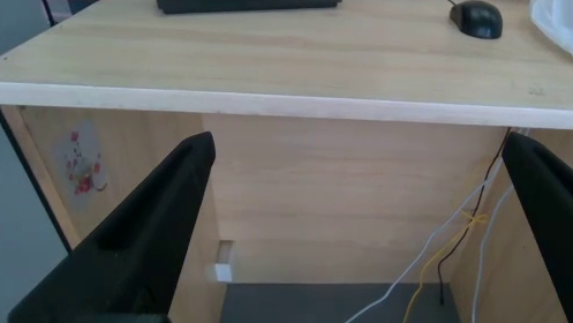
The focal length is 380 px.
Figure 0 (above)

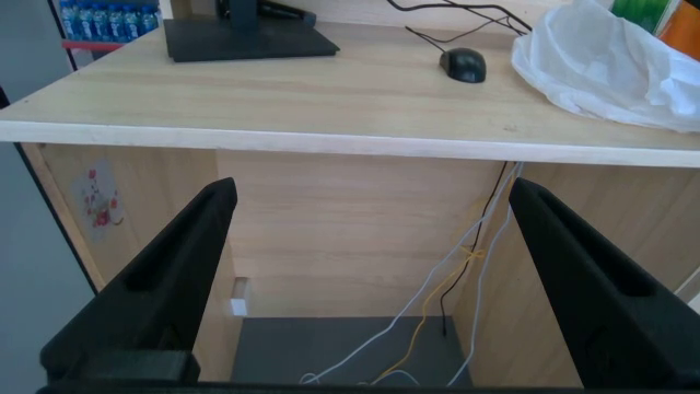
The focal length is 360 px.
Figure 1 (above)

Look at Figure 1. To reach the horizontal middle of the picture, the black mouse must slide left.
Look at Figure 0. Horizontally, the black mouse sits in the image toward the right.
